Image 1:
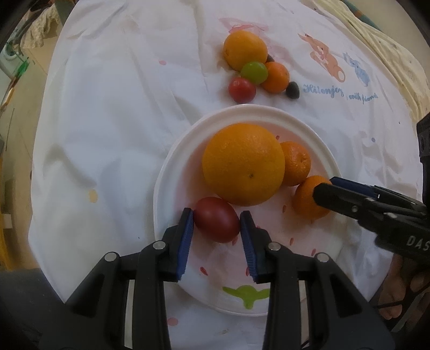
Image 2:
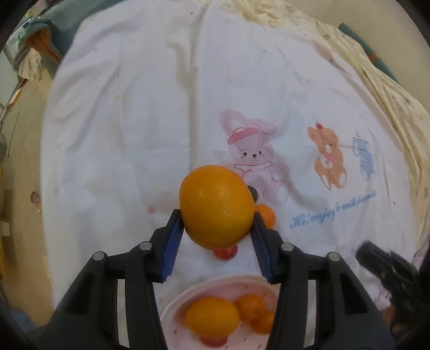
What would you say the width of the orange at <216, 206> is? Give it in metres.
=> 0.055 m
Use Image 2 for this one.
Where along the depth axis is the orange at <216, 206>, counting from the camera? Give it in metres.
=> 0.095 m
